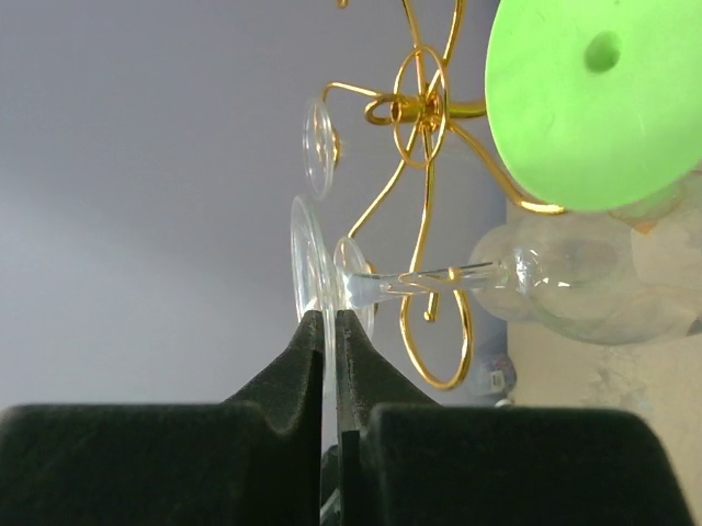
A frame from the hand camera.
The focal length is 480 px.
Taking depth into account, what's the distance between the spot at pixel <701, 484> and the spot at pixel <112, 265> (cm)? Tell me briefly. Just about 67.1 centimeters.
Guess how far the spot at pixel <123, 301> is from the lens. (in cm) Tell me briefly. I'd estimate 59.3 centimeters.
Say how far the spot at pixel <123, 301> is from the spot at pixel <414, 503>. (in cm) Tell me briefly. About 63.5 centimeters.
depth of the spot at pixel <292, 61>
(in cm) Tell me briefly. That's 62.8 centimeters.
